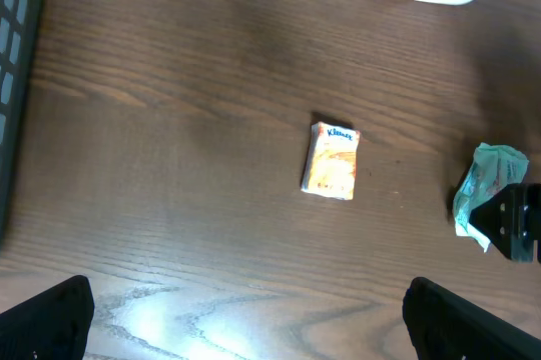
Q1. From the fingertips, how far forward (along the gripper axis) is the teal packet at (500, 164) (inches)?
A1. About 10.5 in along the axis.

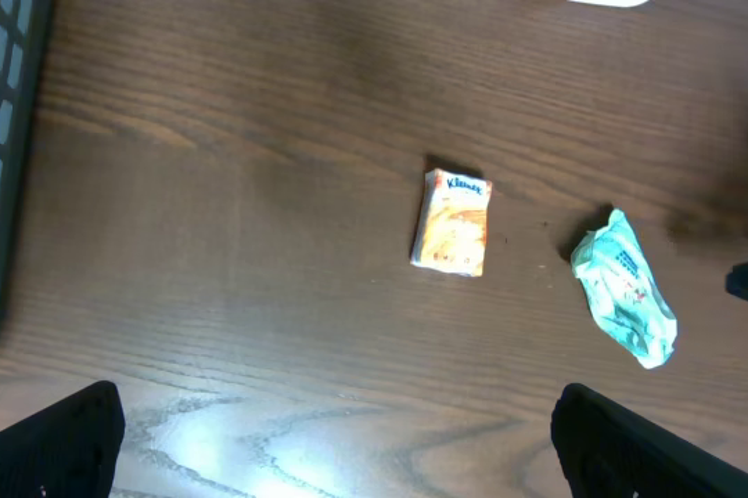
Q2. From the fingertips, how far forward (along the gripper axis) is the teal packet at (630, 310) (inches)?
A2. About 8.7 in along the axis.

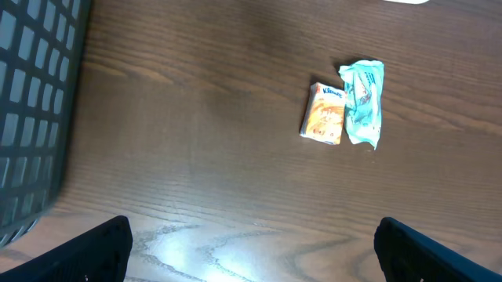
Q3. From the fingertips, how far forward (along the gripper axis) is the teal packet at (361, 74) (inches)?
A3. About 10.7 in along the axis.

